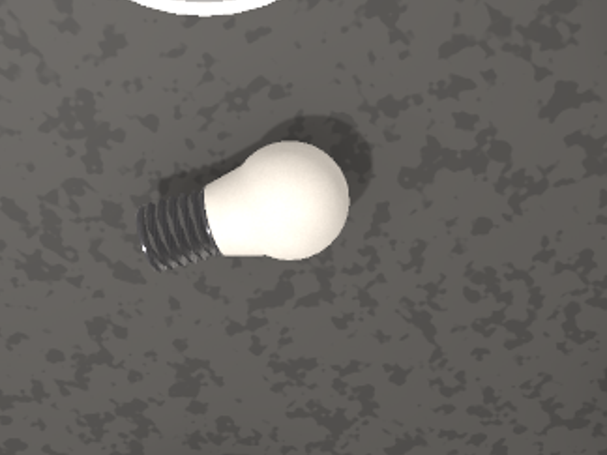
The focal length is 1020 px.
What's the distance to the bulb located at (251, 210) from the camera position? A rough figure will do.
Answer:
I'd say 34cm.
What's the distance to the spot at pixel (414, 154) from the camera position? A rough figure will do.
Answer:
I'd say 37cm.
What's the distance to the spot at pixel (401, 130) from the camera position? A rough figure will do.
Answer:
I'd say 37cm.
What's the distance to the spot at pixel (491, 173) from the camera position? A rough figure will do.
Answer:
I'd say 38cm.
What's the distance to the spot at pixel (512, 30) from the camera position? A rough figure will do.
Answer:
I'd say 35cm.
